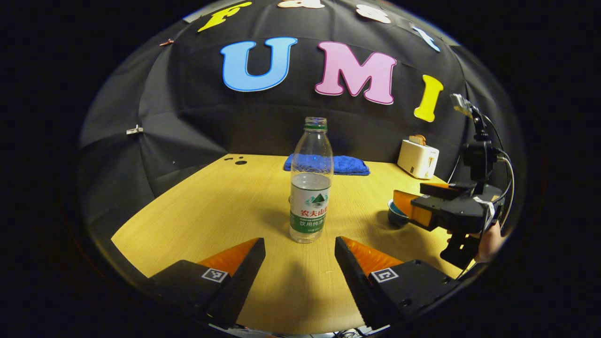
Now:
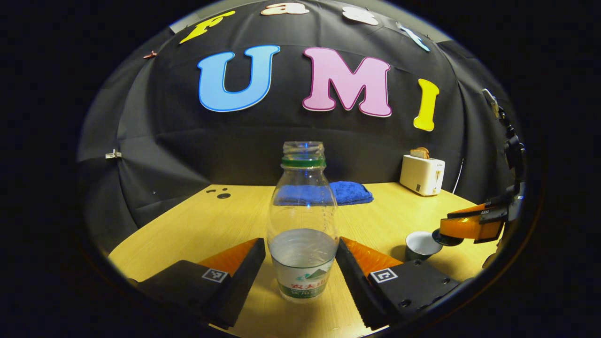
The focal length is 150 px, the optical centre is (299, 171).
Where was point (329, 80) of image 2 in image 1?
[339, 70]
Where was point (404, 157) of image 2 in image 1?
[403, 141]
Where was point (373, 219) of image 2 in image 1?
[367, 188]
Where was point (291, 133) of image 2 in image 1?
[304, 112]
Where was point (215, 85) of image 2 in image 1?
[238, 69]
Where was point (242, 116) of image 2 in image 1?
[261, 96]
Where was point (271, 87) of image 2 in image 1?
[289, 73]
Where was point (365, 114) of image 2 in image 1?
[369, 101]
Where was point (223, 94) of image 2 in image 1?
[245, 76]
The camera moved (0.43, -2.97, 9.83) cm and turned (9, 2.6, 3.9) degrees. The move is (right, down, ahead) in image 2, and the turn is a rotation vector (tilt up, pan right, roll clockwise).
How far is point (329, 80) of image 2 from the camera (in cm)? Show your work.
Match in image 1: (339, 70)
Lens distortion: too large to triangulate
Depth ≈ 42.3 cm
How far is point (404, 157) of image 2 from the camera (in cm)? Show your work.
Match in image 1: (403, 141)
Lens distortion: too large to triangulate
Depth ≈ 58.6 cm
